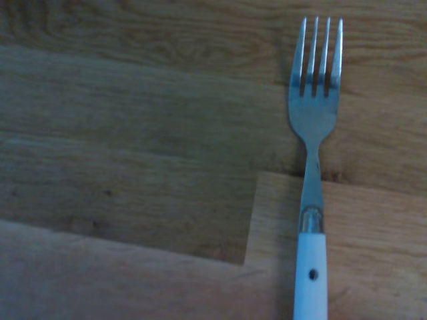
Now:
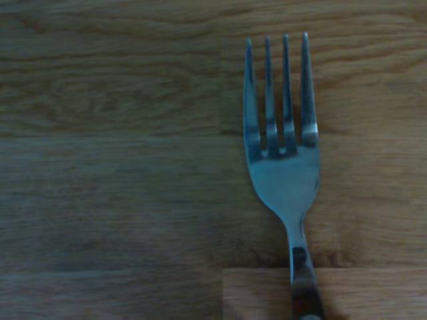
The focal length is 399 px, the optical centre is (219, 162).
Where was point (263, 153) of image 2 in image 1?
[301, 96]
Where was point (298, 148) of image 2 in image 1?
[325, 97]
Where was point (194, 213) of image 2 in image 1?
[247, 132]
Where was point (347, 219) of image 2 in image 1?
[350, 152]
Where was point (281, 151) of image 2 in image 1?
[313, 97]
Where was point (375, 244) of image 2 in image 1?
[366, 171]
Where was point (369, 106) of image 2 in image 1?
[379, 80]
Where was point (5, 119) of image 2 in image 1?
[136, 53]
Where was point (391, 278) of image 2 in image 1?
[373, 195]
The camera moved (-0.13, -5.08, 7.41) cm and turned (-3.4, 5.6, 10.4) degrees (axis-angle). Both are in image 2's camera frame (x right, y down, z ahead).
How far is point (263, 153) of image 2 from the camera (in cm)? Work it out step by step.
Match in image 1: (301, 96)
Lens distortion: small
Without the rotation = (301, 96) rotated by (3.4, -5.6, -10.4) degrees = (247, 62)
Shift in y = 62 - 153 = -91 px
Pixels from centre = 62 - 162 = -100 px
Depth = (focal length * move down - pixels from centre * move ahead) / shift = (399 * (-5.08) - (-100) * 7.41) / (-91) = (-2026.92 - (-741)) / (-91) = -1285.92 / (-91) = 14.1 cm
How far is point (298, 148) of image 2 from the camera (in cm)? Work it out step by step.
Match in image 1: (325, 97)
Lens distortion: small
Without the rotation = (325, 97) rotated by (3.4, -5.6, -10.4) degrees = (270, 60)
Shift in y = 60 - 148 = -88 px
Pixels from centre = 60 - 162 = -102 px
Depth = (focal length * move down - pixels from centre * move ahead) / shift = (399 * (-5.08) - (-102) * 7.41) / (-88) = (-2026.92 - (-755.82)) / (-88) = -1271.1 / (-88) = 14.4 cm
